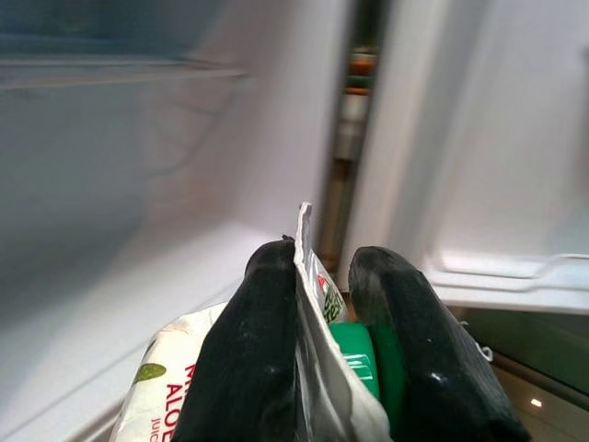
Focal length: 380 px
farther from camera (the point at (445, 70) vs the white juice carton near (317, 386)) ... the point at (445, 70)
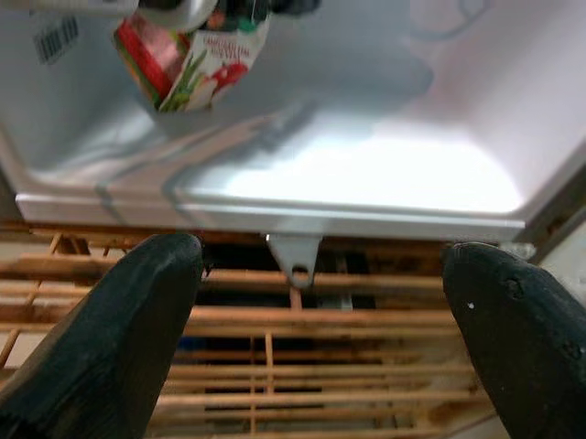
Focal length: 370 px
farther from camera (the carton near (198, 55) vs the point at (368, 116)) ... the point at (368, 116)
